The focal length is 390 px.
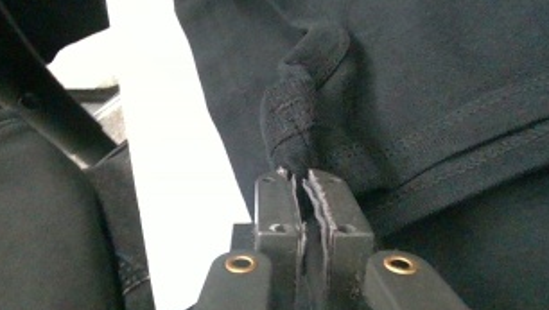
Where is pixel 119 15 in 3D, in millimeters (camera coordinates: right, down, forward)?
(-109, -98, 272)

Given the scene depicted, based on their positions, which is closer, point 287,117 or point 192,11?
point 287,117

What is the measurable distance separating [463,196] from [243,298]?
0.063 metres

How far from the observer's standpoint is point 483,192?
0.097 m

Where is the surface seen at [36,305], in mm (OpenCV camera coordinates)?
(-139, 88, 217)

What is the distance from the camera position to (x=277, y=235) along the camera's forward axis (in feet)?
0.251

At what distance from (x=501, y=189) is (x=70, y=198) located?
260mm

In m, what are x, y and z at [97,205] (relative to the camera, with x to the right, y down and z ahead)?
(-0.128, 0.036, 0.275)

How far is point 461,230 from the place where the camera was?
97 mm

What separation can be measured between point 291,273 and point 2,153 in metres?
0.284

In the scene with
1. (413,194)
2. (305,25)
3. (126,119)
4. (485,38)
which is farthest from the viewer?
(126,119)

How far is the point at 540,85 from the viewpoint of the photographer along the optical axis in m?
0.101

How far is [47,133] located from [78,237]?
28.5 cm

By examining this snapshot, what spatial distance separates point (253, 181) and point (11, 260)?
18.2cm

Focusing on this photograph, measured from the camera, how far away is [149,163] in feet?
0.641

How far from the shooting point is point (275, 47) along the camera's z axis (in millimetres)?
184

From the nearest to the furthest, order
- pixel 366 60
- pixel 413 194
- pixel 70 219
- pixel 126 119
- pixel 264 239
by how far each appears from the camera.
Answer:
pixel 264 239 < pixel 413 194 < pixel 366 60 < pixel 126 119 < pixel 70 219

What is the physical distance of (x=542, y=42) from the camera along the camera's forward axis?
0.111 meters

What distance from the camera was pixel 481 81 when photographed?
0.115 metres

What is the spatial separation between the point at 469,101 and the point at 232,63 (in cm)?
11.6

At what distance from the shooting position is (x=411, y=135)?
116mm

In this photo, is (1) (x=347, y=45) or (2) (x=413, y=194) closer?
(2) (x=413, y=194)

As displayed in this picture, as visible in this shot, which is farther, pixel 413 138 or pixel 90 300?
pixel 90 300
